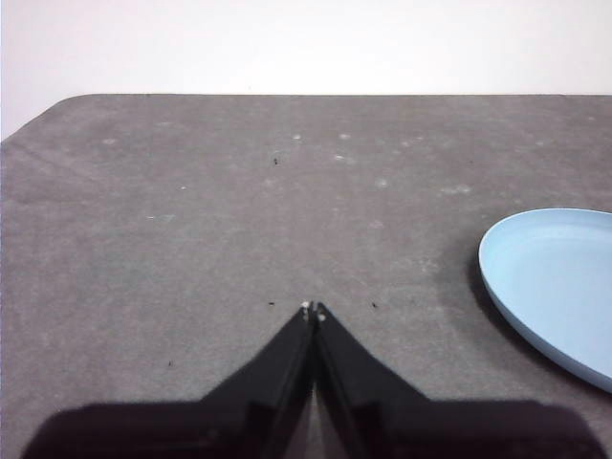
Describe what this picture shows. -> A light blue plate sits at the right side of a mostly empty grey-brown surface, with a dark gripper in the foreground and a pale wall behind.
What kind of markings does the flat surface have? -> Small scattered specks and light scuffs
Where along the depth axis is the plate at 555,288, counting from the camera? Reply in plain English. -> In camera coordinates, the plate at 555,288 has a depth of 12.5 inches.
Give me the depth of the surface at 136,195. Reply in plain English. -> Looking through the camera, the surface at 136,195 is about 16.9 inches away.
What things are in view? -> A plate, a tabletop and a gripper
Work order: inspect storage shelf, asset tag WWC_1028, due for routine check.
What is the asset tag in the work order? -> The asset tag is WWC_1028.
